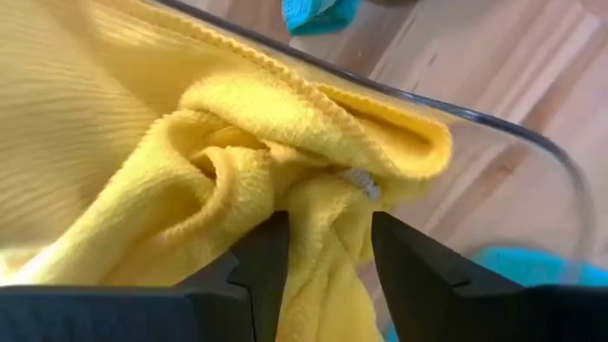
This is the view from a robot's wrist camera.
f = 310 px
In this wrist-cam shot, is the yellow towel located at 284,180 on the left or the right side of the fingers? Left
